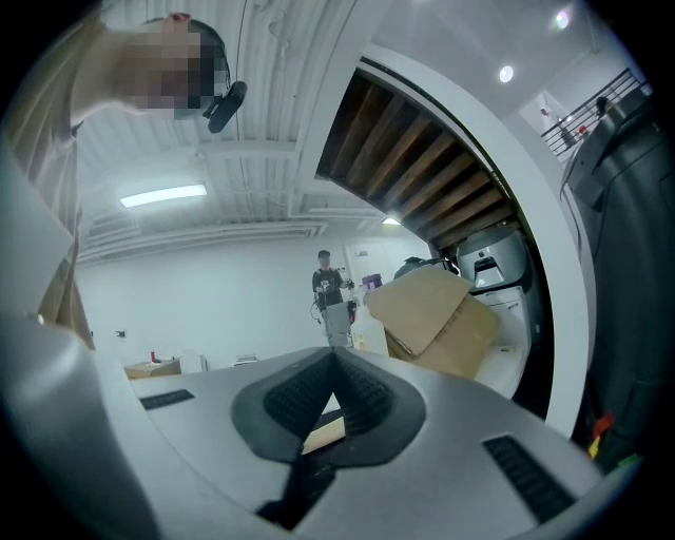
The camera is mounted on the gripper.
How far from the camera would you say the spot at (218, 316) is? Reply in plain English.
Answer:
Seen from the camera, the spot at (218, 316) lies at a depth of 2297mm.
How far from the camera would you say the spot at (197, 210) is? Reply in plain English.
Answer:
Seen from the camera, the spot at (197, 210) lies at a depth of 2082mm.
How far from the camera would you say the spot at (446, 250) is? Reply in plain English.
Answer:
Seen from the camera, the spot at (446, 250) lies at a depth of 2397mm.
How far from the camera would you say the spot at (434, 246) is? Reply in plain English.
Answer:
Seen from the camera, the spot at (434, 246) lies at a depth of 2363mm.
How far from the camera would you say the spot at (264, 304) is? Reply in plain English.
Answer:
Seen from the camera, the spot at (264, 304) lies at a depth of 2611mm.
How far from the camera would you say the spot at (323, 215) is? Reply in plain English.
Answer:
Seen from the camera, the spot at (323, 215) lies at a depth of 2699mm.
